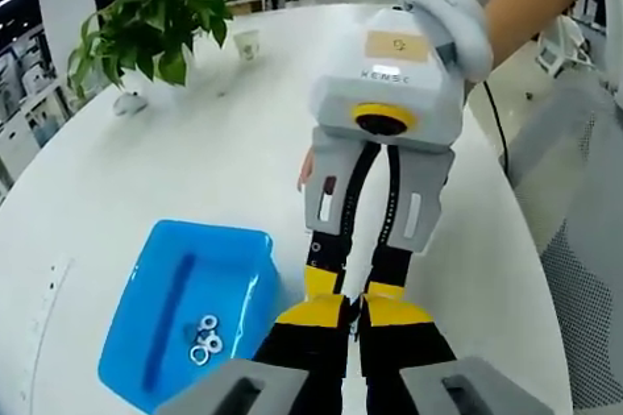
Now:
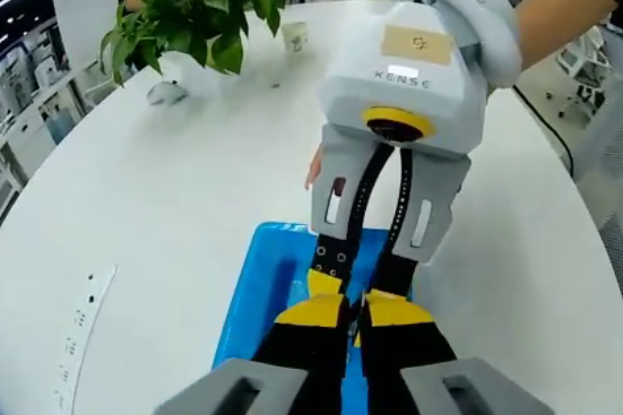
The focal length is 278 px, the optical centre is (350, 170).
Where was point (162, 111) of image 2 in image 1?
[125, 121]
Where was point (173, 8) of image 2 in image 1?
[123, 29]
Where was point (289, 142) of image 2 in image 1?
[217, 150]
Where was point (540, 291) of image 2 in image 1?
[437, 308]
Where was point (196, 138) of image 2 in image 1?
[146, 147]
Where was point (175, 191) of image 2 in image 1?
[121, 195]
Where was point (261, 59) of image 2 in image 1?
[217, 69]
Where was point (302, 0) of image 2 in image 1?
[276, 6]
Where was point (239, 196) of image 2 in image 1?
[167, 200]
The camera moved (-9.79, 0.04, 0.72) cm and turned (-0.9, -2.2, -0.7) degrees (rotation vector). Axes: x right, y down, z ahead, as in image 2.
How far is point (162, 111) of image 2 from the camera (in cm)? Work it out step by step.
Match in image 1: (125, 121)
Lens distortion: too large to triangulate
Estimated depth ≈ 49.9 cm
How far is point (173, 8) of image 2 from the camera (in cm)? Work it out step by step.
Match in image 1: (123, 29)
Lens distortion: too large to triangulate
Estimated depth ≈ 32.3 cm
